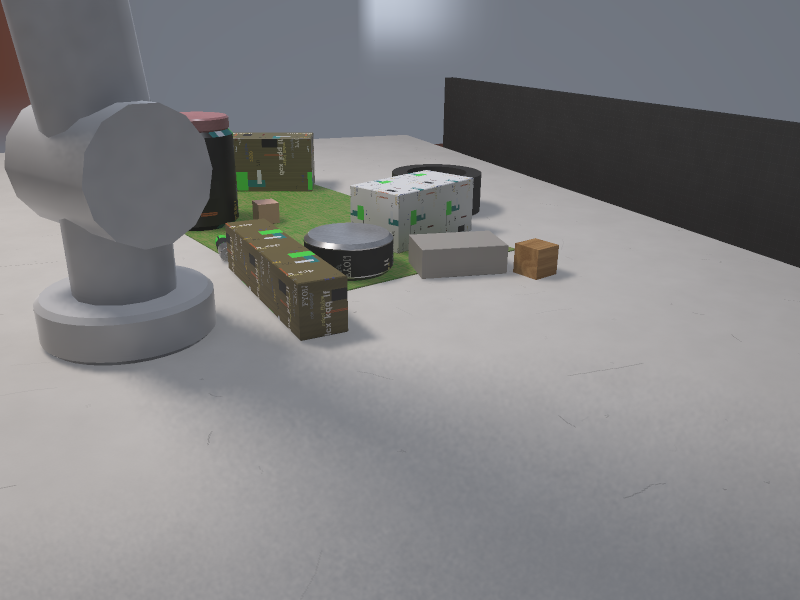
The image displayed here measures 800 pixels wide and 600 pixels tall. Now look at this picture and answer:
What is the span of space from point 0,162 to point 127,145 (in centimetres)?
93.2

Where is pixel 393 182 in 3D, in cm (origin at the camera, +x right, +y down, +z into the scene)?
(-0.7, -12.7, 75.5)

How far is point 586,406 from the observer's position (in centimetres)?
42.9

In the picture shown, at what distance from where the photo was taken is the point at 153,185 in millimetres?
458

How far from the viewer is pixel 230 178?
796 mm

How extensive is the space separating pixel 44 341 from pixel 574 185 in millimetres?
911

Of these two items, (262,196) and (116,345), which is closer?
(116,345)

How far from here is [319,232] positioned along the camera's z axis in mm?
662

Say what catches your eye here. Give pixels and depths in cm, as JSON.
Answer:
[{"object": "box", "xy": [414, 205], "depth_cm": 71.8}]

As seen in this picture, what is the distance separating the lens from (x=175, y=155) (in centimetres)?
46.5

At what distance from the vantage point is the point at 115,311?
0.474m

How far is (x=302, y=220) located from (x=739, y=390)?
0.540 meters

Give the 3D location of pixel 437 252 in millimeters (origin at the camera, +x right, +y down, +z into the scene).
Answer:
(34, -44, 639)

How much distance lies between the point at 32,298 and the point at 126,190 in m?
0.215

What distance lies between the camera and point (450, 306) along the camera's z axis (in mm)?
584

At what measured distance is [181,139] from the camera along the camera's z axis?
1.529ft

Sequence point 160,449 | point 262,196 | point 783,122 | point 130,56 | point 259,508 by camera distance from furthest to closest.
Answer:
point 262,196 → point 783,122 → point 130,56 → point 160,449 → point 259,508

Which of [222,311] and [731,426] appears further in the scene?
[222,311]
